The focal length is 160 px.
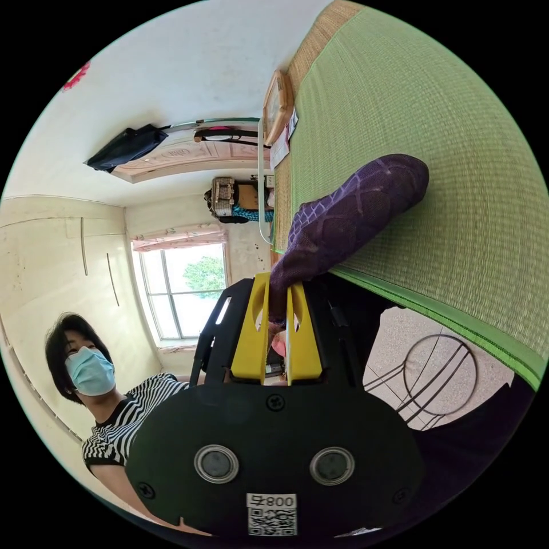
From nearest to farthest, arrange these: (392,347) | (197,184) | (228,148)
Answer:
(392,347) < (228,148) < (197,184)

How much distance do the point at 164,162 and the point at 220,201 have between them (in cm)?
121.2

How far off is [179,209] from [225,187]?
1.42 metres

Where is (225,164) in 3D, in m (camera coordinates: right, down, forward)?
(-0.763, -1.874, 2.151)

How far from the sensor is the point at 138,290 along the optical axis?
3380 millimetres

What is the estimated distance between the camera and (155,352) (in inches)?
153.94

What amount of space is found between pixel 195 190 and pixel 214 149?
1.47 metres

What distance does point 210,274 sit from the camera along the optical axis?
152.47 inches

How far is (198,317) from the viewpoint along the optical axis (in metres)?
4.17

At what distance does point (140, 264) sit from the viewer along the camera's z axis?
342.1cm

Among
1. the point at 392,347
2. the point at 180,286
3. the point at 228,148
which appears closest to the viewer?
the point at 392,347

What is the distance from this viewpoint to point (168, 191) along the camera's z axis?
266.9cm

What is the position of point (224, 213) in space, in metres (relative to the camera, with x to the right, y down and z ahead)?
(-0.929, -1.299, 2.865)

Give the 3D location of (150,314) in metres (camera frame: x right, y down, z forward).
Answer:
(-3.513, 0.978, 3.771)

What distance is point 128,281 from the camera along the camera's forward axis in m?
3.10

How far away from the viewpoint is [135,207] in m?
2.82

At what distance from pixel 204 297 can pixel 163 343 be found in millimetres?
2114

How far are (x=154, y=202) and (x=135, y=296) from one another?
8.174 ft

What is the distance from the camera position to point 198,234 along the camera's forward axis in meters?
3.41

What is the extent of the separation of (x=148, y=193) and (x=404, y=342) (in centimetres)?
449.8

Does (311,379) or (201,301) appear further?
(201,301)

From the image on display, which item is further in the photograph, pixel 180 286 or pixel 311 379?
pixel 180 286

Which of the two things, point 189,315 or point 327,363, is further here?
point 189,315
